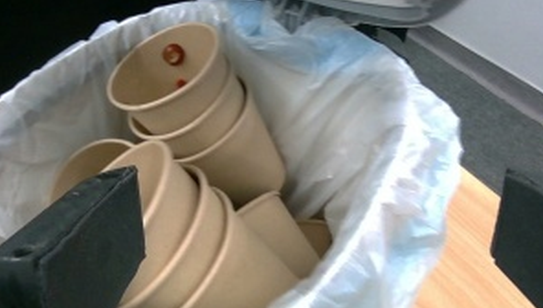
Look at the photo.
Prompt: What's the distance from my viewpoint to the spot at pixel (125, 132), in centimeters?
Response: 26.8

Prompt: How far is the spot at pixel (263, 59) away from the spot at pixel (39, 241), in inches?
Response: 8.0

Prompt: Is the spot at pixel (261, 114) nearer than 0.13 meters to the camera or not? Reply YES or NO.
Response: NO

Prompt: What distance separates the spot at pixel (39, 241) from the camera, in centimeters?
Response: 6.2

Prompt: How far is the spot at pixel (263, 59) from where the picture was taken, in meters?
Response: 0.249

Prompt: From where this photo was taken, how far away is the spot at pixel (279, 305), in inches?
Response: 5.2

